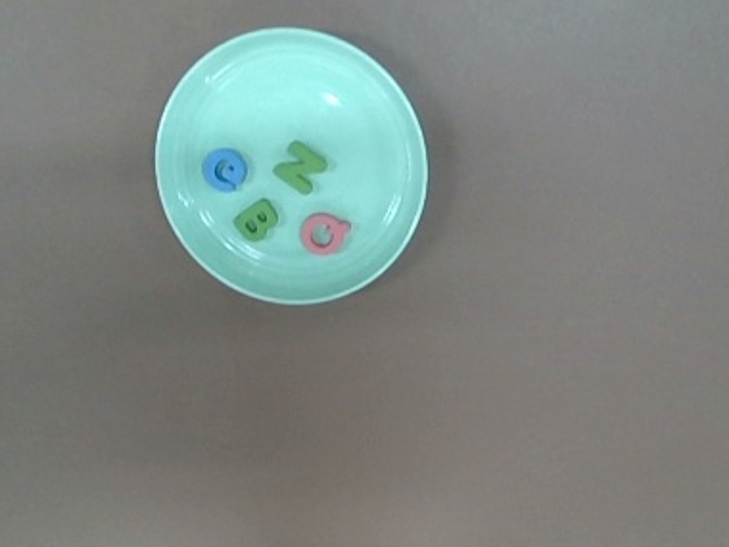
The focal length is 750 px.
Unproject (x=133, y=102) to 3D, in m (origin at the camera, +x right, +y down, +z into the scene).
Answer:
(-0.172, -0.126, 0.566)

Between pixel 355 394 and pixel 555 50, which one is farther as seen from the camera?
pixel 355 394

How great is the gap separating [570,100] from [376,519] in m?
0.386

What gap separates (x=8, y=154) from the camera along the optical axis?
585 mm

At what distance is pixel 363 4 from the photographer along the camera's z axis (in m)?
0.533

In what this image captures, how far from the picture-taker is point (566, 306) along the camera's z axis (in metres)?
0.580

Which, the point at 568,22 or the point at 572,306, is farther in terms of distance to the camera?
the point at 572,306

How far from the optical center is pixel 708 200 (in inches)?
21.58

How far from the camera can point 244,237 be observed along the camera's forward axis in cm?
58.0

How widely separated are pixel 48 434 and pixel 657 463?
529mm

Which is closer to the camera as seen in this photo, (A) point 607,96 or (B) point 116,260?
(A) point 607,96

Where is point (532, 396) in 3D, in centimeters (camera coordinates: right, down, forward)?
(13.9, 10.2, 60.4)

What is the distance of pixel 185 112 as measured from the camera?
545mm

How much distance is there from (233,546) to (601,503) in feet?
1.094

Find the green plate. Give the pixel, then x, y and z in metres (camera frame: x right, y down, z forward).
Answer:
[344,93], at (-0.014, -0.129, 0.547)

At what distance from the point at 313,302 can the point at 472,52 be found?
0.215 m

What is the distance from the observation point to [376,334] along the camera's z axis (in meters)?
0.601

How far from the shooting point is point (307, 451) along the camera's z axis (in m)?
0.636
